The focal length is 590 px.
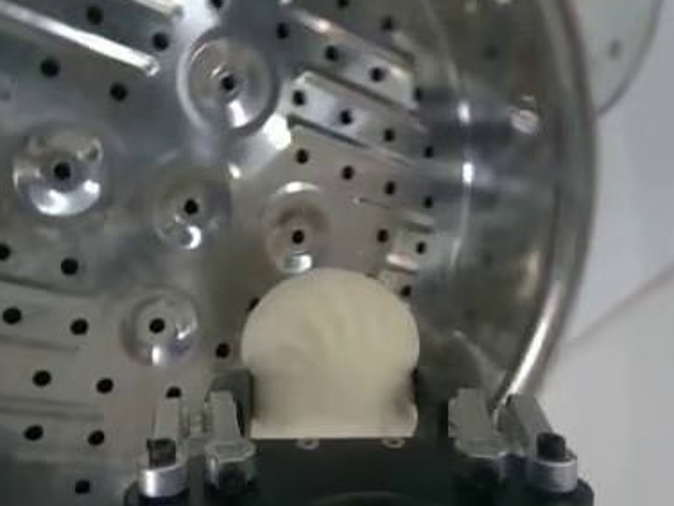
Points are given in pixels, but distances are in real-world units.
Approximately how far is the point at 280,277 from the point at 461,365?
0.327 feet

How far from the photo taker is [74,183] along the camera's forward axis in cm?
22.0

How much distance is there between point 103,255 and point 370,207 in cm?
12.2

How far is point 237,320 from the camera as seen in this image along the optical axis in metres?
0.265

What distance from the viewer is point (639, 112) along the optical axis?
1.893 ft

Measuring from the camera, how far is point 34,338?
225mm

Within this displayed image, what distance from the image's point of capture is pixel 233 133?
9.65 inches

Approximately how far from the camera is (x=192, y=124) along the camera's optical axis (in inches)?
9.29

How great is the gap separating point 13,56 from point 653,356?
0.572 metres

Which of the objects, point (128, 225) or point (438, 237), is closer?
point (128, 225)

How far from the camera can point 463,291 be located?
0.969ft

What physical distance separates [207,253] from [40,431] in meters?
0.100

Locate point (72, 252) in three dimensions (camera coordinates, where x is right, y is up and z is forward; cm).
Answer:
(-10.3, 0.0, 22.5)

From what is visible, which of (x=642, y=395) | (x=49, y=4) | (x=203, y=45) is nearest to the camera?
(x=49, y=4)

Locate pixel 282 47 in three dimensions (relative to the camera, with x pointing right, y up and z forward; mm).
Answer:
(-23, 86, 246)

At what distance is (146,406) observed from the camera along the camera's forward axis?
0.831ft

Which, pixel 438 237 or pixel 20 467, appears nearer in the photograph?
pixel 20 467

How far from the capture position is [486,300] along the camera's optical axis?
11.26 inches

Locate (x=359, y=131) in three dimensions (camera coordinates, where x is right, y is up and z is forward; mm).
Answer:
(10, 56, 272)

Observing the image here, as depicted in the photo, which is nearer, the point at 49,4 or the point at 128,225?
the point at 49,4

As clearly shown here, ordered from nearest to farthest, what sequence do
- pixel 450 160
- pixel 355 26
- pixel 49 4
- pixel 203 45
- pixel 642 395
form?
pixel 49 4, pixel 203 45, pixel 355 26, pixel 450 160, pixel 642 395

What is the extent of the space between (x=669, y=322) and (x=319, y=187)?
478 millimetres
